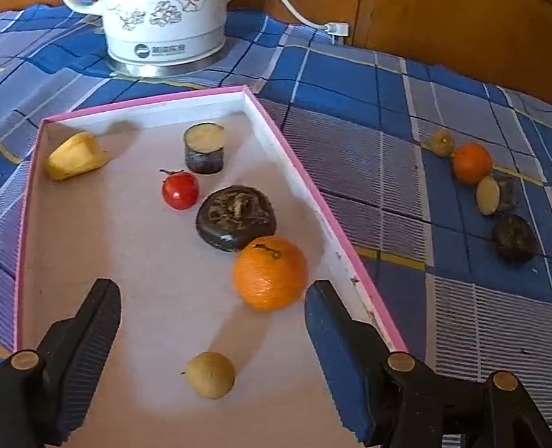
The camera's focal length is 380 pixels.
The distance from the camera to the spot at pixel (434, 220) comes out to 29.1 centimeters.
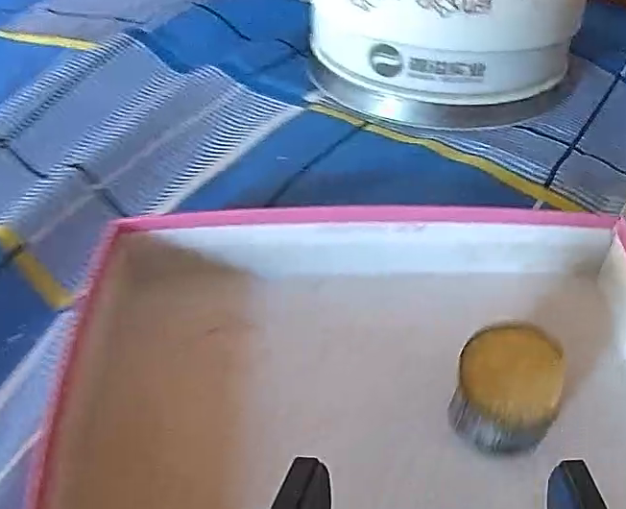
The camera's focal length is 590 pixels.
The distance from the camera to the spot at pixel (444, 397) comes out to 18.1 centimeters.
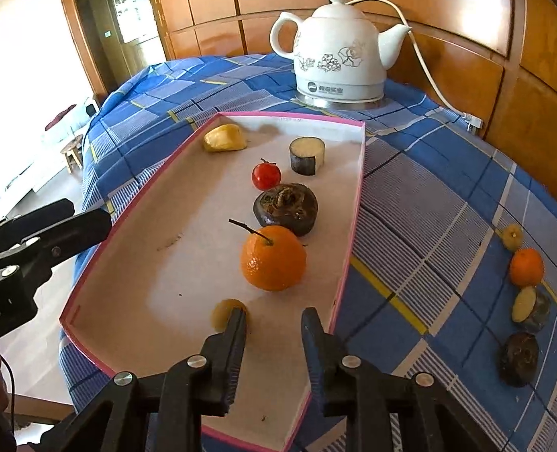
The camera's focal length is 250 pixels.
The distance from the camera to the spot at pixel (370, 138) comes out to 27.5 centimeters.
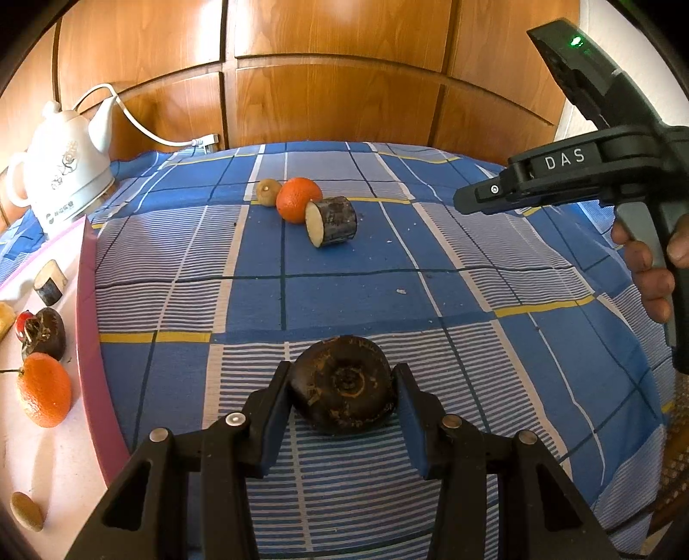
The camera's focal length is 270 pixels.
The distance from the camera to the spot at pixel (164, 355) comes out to 11.8 centimeters.
